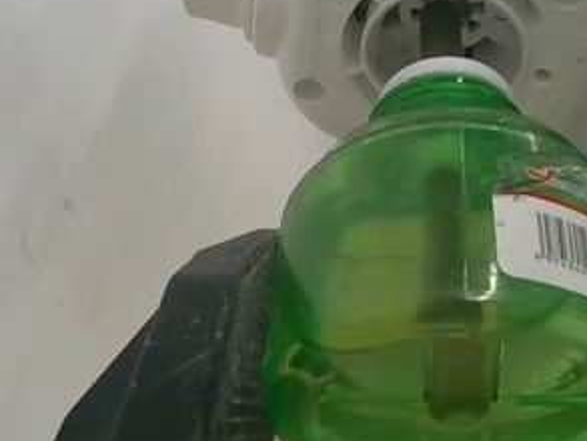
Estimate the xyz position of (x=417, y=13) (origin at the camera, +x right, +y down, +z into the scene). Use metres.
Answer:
(0.018, -0.030, 0.111)

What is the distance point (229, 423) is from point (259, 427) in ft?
0.04

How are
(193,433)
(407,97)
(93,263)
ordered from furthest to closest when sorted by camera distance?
(93,263) > (407,97) > (193,433)

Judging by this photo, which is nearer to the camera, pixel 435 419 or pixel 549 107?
pixel 435 419

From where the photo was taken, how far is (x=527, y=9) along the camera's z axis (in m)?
0.11

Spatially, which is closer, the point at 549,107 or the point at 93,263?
the point at 549,107

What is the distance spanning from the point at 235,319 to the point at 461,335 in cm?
2.2

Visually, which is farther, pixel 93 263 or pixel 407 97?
pixel 93 263

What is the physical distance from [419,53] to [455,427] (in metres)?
0.06

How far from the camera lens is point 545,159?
0.272ft

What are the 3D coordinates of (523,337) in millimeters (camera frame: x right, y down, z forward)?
(21, 11, 70)

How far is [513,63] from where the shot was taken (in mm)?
113

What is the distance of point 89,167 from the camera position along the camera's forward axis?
31.3 cm

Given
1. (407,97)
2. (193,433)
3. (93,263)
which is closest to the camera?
(193,433)

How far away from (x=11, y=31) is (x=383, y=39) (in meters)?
0.20

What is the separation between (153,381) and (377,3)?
64 millimetres

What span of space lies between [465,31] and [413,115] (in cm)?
2.9

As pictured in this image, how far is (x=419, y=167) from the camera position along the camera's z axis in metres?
0.08

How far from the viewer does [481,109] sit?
90 millimetres

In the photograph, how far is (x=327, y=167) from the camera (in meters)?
0.09

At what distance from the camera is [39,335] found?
0.907ft

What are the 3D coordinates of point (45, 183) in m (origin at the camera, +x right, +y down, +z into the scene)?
(-0.085, -0.013, 0.286)

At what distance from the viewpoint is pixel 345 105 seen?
124 mm
